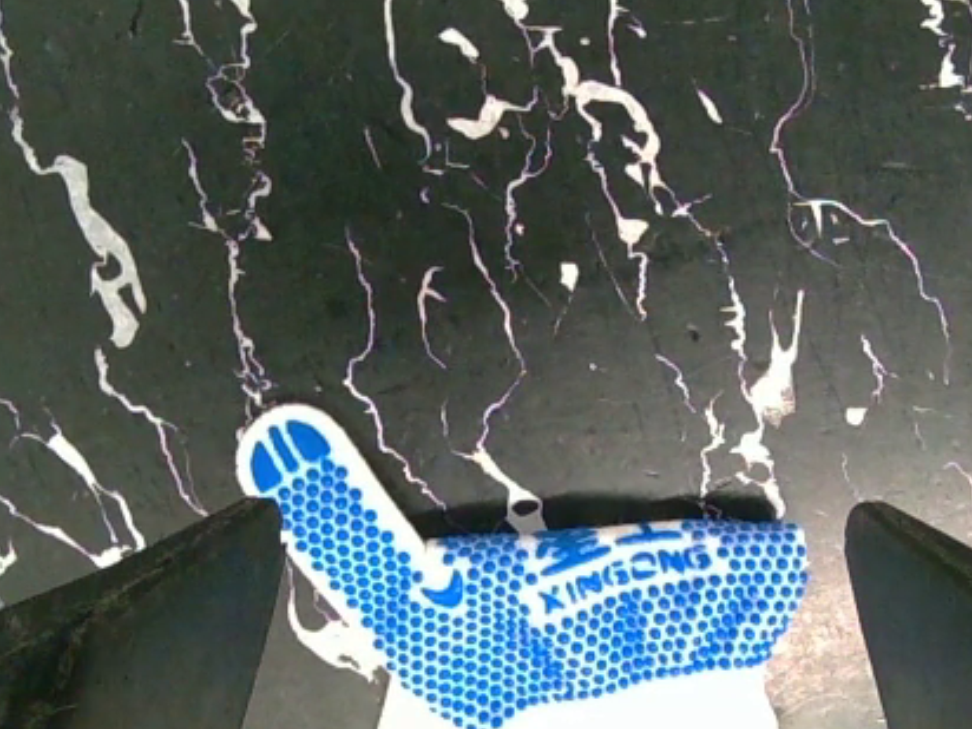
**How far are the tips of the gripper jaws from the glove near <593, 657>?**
approximately 10.7 centimetres

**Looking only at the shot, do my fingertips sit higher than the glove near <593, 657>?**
yes

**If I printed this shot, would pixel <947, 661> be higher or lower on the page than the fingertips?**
lower

